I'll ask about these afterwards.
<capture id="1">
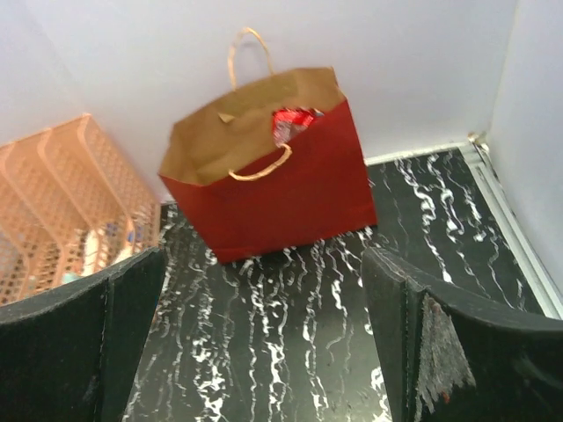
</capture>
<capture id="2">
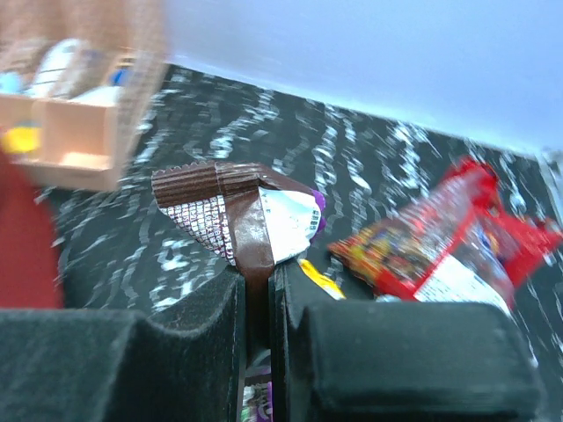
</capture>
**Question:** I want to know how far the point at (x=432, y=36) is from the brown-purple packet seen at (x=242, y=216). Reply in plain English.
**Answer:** The point at (x=432, y=36) and the brown-purple packet seen at (x=242, y=216) sit about 56.1 cm from each other.

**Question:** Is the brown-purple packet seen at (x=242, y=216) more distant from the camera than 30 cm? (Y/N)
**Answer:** N

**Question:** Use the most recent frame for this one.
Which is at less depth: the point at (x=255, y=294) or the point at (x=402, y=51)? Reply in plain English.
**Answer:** Of the point at (x=255, y=294) and the point at (x=402, y=51), the camera is closer to the point at (x=255, y=294).

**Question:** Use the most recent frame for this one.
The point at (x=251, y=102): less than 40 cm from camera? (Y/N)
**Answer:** N

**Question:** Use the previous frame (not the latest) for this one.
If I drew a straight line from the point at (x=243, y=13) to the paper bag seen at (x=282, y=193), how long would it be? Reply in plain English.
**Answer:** The distance of the point at (x=243, y=13) from the paper bag seen at (x=282, y=193) is about 31.0 cm.

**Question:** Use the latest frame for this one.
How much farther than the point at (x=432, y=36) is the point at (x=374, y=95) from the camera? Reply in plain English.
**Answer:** From the viewpoint, the point at (x=374, y=95) is farther than the point at (x=432, y=36) by approximately 9.1 cm.

